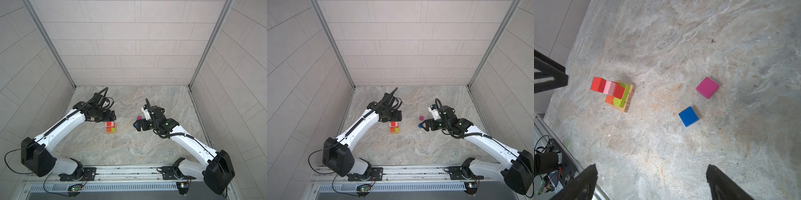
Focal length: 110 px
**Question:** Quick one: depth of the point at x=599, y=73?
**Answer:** It's 37.8 centimetres away.

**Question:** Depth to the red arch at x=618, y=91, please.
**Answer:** 26.9 centimetres.

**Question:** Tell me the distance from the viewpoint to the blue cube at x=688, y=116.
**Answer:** Looks like 23.6 centimetres.

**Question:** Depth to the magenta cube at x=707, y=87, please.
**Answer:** It's about 24.0 centimetres away.

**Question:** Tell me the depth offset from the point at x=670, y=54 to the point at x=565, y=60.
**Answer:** It's 21.8 centimetres deeper.

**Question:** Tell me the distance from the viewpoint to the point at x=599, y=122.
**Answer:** 32.7 centimetres.

